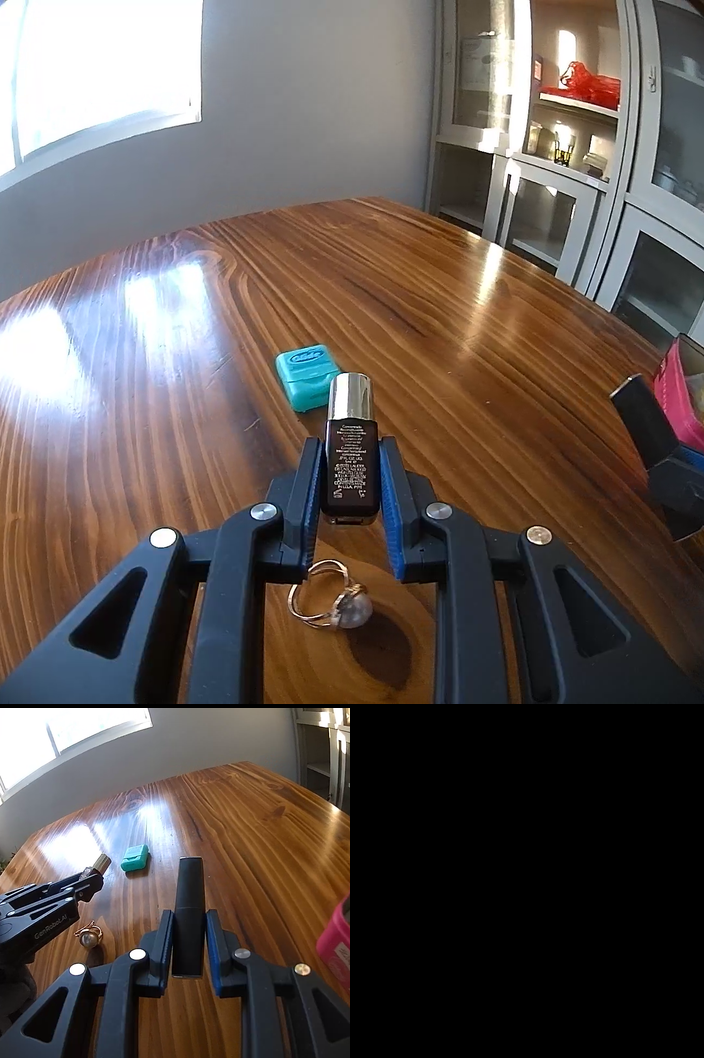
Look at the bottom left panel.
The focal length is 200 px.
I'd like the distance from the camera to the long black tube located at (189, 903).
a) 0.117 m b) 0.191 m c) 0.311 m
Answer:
a
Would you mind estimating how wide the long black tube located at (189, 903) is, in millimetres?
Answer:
19 mm
